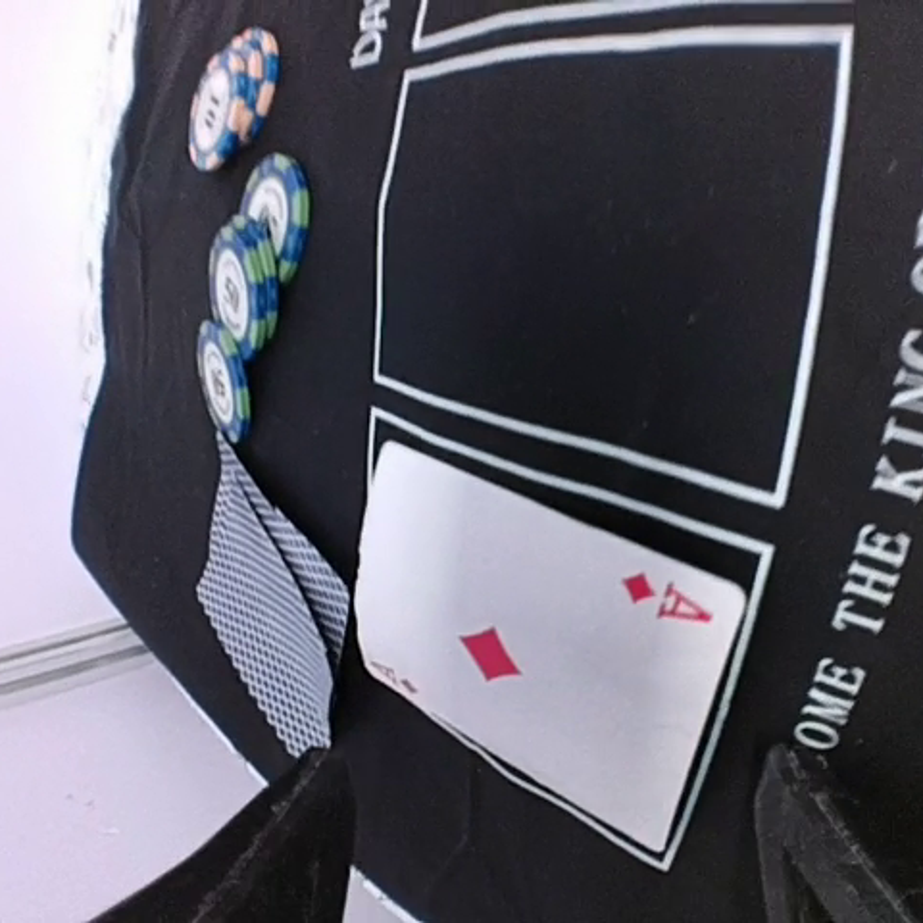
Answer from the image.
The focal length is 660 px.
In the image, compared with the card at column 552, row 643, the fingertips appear lower.
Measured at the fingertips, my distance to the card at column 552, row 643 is 3.0 centimetres.
